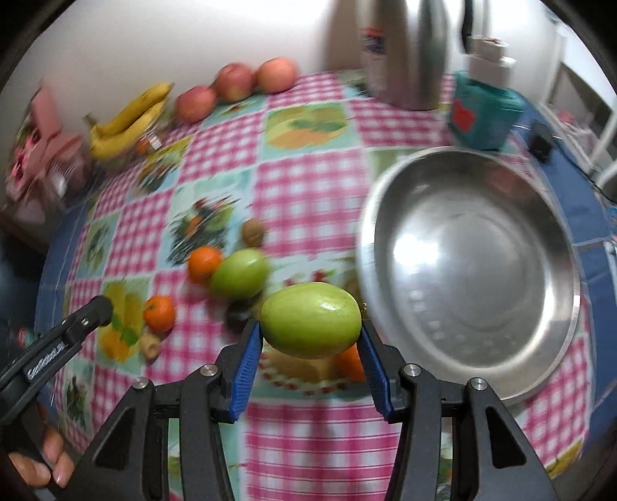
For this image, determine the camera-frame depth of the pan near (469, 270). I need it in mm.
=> About 174 mm.
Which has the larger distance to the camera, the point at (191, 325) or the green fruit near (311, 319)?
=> The point at (191, 325).
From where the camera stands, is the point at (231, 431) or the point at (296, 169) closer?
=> The point at (231, 431).
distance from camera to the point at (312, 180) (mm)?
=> About 235 mm.
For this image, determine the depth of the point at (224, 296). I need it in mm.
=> About 181 mm.
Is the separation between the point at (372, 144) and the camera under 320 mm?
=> Yes.
